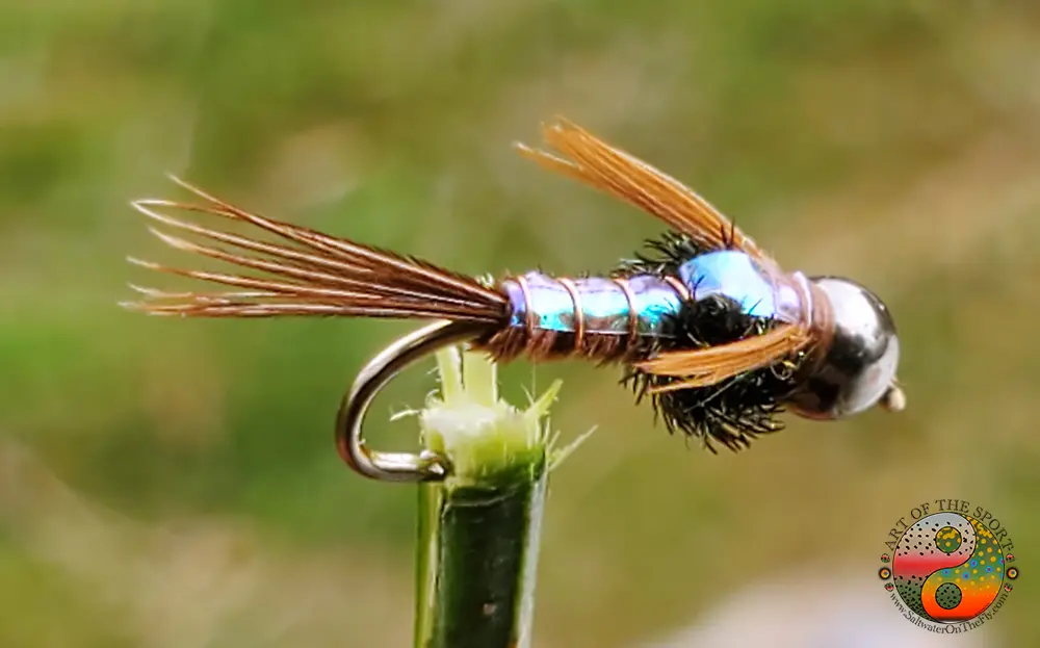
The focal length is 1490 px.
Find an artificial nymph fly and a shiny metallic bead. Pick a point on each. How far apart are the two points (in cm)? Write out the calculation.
Artificial nymph fly: at (626, 313), depth ≈ 3.0 cm
Shiny metallic bead: at (853, 357), depth ≈ 3.2 cm
Difference in the image plane ≈ 0.5 cm
Depth difference = 3.2 − 3.0 = 0.2 cm
Straight-line distance = √(difference in the image plane² + depth difference²) = √(0.5² + 0.2²) = 0.5 cm
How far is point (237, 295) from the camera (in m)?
0.028
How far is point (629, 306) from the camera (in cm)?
3.0
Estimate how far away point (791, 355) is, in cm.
3.2
